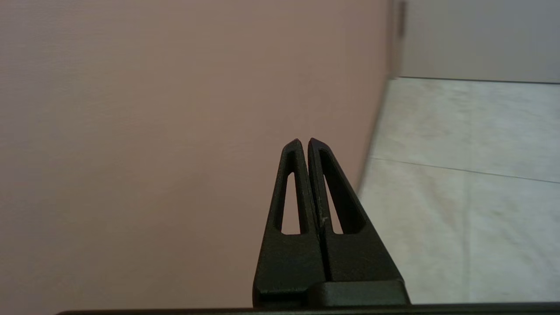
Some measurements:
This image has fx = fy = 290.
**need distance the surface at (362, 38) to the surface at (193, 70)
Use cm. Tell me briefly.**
~63 centimeters

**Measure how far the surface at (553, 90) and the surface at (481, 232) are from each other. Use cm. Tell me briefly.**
Close to 77 centimeters.

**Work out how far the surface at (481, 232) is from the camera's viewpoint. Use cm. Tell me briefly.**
About 79 centimeters.

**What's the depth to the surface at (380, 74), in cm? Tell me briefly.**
It's 107 centimeters away.

